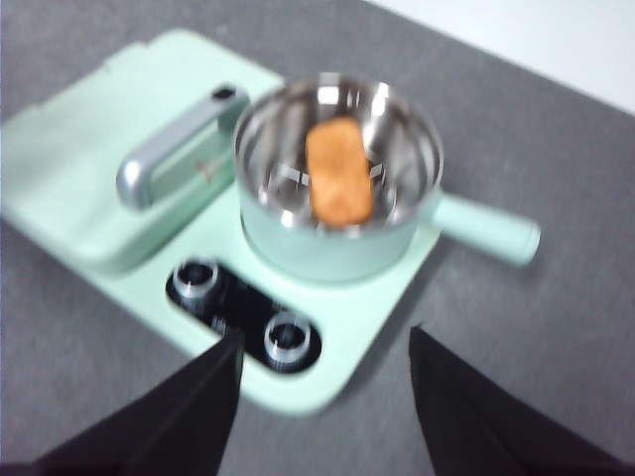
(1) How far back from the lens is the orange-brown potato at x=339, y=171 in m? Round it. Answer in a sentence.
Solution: From the viewpoint of this photo, the orange-brown potato at x=339, y=171 is 0.32 m away.
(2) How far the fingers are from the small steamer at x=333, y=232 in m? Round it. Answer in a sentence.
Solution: Measured at the fingertips, my distance to the small steamer at x=333, y=232 is 0.17 m.
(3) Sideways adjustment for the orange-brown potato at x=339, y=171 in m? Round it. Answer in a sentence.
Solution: With respect to the gripper tips, the lateral displacement of the orange-brown potato at x=339, y=171 is 0.01 m right.
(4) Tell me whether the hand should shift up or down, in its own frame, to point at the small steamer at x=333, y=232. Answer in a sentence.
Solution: To aim directly at the small steamer at x=333, y=232, the end effector must shift, in its own frame, down.
